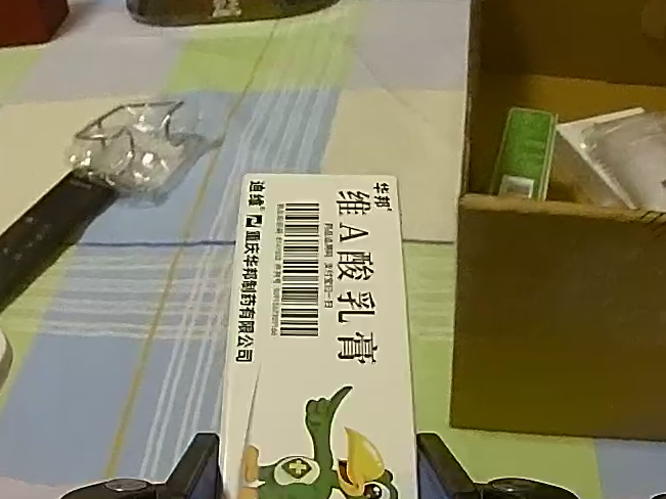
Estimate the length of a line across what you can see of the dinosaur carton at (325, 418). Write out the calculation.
Real size ≈ 3.3 cm
Edge pixels: (223, 418), (412, 418)
Size in pixels = 412 - 223 = 189 px
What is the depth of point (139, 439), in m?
0.349
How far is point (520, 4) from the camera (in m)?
0.519
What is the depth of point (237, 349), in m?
0.141
